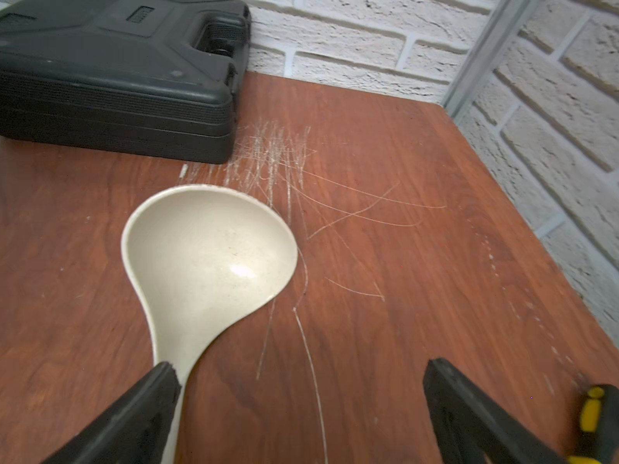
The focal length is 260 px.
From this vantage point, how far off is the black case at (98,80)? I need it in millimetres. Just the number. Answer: 171
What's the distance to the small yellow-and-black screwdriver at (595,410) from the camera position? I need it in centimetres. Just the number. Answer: 17.0
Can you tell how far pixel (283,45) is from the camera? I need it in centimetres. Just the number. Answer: 36.6
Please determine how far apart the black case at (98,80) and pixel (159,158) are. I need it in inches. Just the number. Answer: 2.4
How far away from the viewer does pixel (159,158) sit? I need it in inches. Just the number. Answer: 8.5
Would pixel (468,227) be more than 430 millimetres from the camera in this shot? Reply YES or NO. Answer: NO
